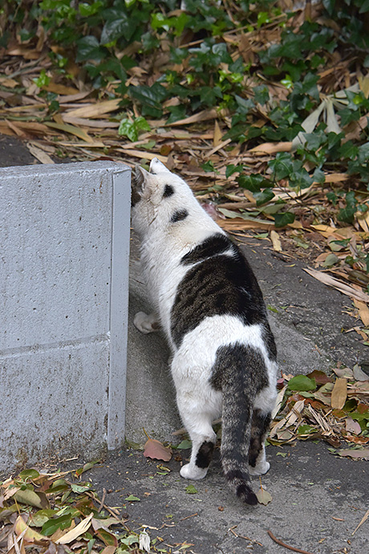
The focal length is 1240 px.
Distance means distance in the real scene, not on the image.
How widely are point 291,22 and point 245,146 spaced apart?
208 cm

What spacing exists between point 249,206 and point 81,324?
5.32 meters

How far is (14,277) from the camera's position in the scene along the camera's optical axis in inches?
230

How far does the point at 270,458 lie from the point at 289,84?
692 centimetres

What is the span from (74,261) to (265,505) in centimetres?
153

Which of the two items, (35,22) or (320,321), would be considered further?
(35,22)

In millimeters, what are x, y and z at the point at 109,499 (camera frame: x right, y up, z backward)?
(-370, -1093, -6102)

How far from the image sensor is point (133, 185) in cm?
764

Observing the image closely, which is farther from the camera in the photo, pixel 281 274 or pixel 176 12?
pixel 176 12

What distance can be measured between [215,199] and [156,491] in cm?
566

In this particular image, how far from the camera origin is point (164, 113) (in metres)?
13.6

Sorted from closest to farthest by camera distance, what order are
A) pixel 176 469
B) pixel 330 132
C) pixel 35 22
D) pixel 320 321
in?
pixel 176 469, pixel 320 321, pixel 330 132, pixel 35 22

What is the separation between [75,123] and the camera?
13.0 metres

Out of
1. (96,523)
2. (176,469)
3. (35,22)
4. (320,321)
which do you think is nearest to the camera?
(96,523)

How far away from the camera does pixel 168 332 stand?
7.17m

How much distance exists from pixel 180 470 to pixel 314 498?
0.81m

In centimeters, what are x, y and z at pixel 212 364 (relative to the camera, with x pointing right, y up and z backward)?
(14, -44, -622)

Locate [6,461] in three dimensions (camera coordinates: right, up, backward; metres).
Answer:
(-0.90, -0.93, -6.23)

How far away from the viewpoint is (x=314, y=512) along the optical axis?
19.7 ft

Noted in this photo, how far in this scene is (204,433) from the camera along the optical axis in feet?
21.0

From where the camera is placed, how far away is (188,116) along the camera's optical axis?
13625 millimetres

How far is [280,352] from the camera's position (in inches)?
336

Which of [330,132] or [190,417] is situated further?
[330,132]
